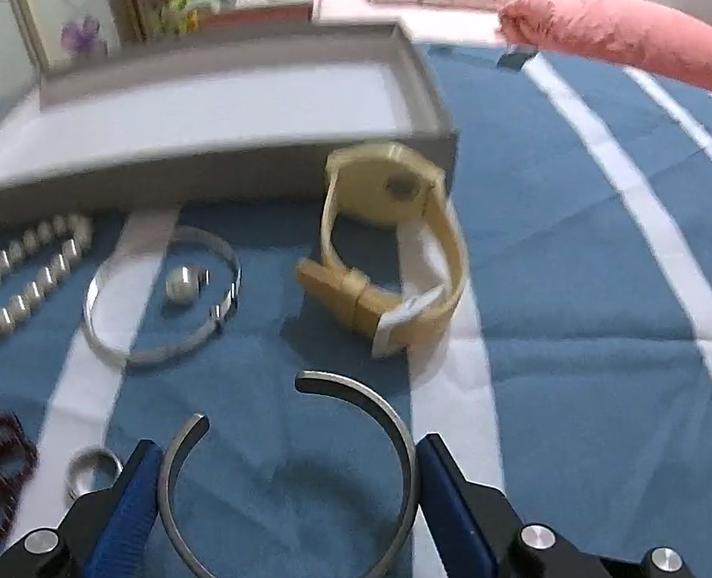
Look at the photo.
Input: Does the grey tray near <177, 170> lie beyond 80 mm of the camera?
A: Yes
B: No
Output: A
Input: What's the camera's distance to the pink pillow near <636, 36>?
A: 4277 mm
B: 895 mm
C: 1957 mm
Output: B
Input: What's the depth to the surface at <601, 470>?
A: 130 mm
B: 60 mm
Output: A
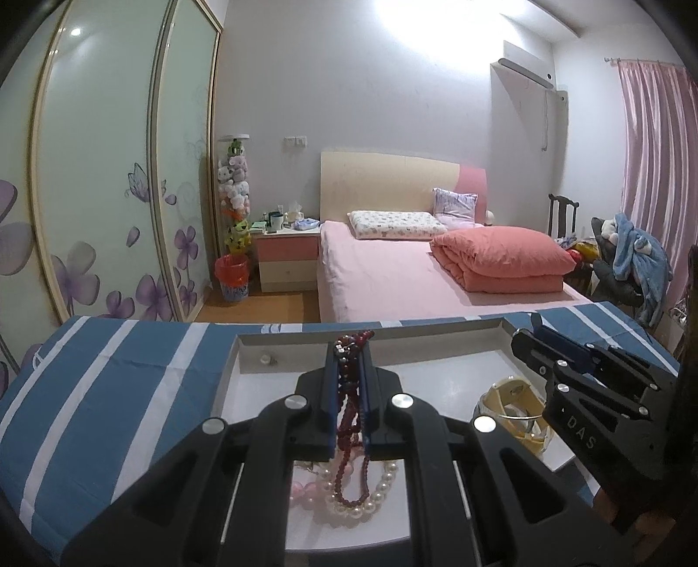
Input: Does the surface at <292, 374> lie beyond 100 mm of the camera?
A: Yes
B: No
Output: A
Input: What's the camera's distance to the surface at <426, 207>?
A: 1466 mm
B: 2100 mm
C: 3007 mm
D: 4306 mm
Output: B
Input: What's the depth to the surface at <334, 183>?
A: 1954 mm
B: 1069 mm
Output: A
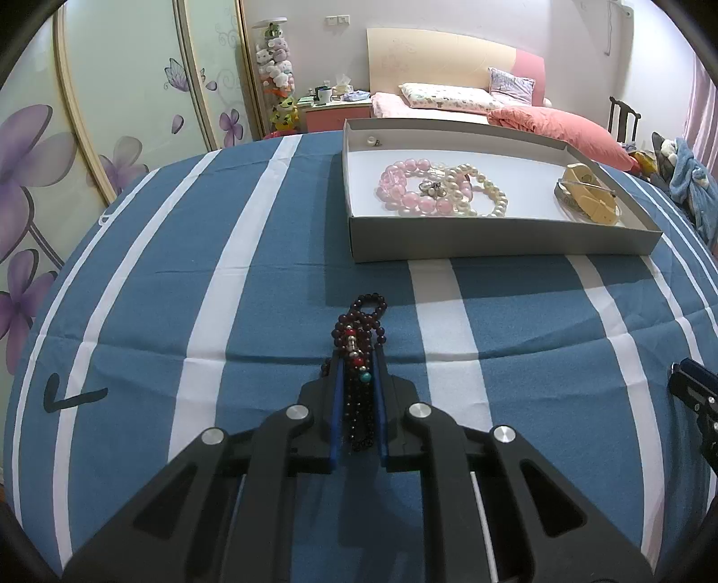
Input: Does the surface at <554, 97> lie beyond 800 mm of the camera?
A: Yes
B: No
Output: A
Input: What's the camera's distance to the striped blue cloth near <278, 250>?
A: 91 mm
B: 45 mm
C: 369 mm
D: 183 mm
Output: D
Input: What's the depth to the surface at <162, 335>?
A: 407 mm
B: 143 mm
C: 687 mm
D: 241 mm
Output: B
